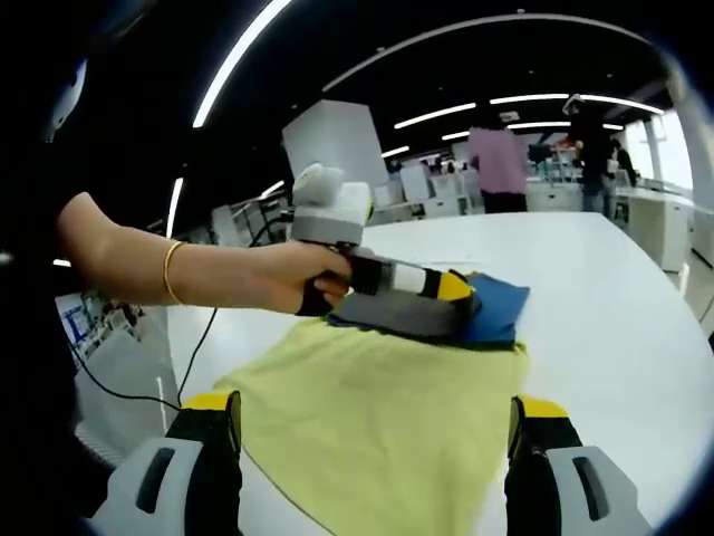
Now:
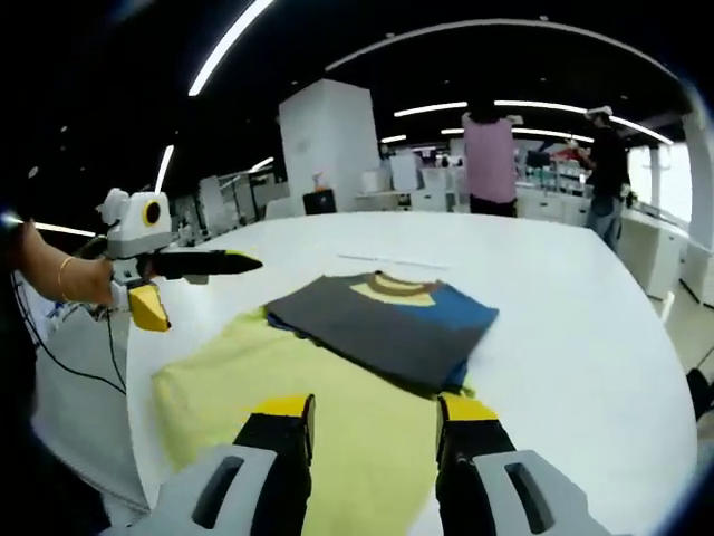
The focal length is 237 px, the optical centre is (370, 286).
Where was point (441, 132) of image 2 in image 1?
[442, 138]
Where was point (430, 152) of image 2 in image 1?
[435, 160]
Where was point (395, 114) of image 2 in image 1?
[395, 126]
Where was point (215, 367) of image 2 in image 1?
[284, 368]
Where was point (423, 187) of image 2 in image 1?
[434, 195]
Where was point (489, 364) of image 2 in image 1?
[532, 327]
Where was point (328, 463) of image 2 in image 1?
[422, 422]
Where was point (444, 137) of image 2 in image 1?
[446, 143]
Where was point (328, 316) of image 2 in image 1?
[386, 311]
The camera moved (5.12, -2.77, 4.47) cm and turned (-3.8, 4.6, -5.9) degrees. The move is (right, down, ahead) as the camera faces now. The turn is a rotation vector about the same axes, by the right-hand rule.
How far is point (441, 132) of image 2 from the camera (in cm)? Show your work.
Match in image 1: (442, 138)
Lens distortion: too large to triangulate
Depth by eye ≈ 458.5 cm
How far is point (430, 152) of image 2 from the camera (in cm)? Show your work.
Match in image 1: (435, 160)
Lens distortion: too large to triangulate
Depth by eye ≈ 437.4 cm
